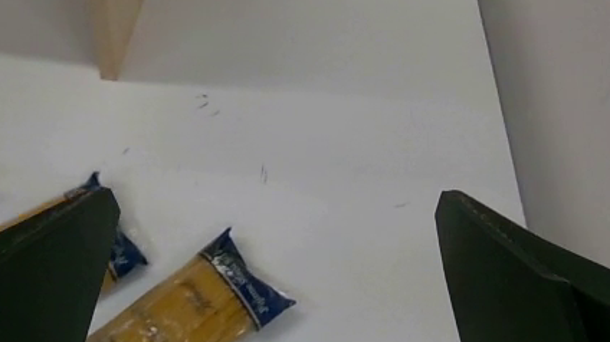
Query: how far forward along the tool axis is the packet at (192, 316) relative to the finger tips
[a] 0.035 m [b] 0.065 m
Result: [b] 0.065 m
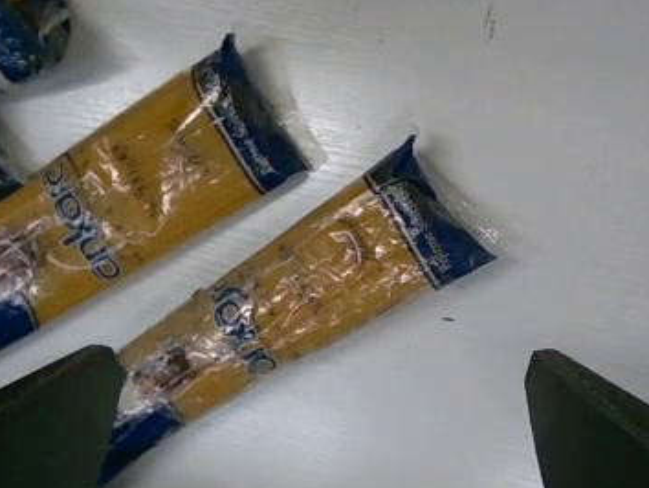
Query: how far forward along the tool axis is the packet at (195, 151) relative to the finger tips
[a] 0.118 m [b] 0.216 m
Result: [b] 0.216 m
